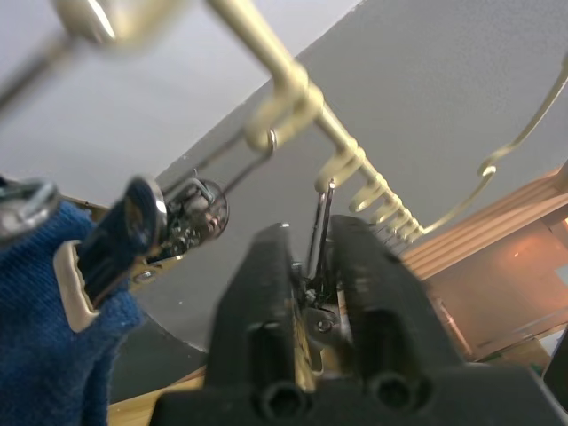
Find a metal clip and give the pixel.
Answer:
(318, 222)

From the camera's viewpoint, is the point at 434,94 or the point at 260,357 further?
the point at 434,94

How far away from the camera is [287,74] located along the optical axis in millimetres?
152

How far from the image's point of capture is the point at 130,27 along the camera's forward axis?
0.127 meters

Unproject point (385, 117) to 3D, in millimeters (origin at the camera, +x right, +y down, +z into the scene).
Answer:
(214, -204, 750)

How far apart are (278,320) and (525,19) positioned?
2.649 ft

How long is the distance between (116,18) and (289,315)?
123 mm

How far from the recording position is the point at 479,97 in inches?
27.41

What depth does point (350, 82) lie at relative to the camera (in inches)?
29.30

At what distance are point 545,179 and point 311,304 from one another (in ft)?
1.563

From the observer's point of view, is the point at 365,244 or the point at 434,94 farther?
the point at 434,94

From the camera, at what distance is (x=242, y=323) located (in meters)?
0.069

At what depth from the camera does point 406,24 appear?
2.269 ft

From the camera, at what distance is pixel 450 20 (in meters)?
0.676

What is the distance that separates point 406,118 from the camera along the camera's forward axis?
0.739 m

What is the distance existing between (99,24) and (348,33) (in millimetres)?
697

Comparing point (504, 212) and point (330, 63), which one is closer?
point (504, 212)

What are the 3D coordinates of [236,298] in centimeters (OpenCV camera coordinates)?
(-1.0, 1.8, 7.5)
